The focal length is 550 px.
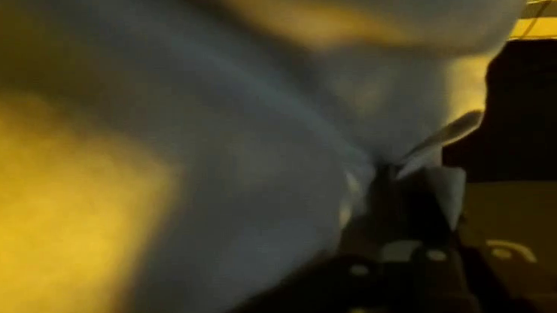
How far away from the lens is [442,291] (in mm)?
103

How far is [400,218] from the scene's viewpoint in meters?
0.149

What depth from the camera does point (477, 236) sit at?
13.4 centimetres

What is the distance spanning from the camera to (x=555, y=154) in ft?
6.284

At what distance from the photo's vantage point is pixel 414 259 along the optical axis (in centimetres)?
12.3

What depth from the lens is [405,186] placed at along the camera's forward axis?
148 millimetres
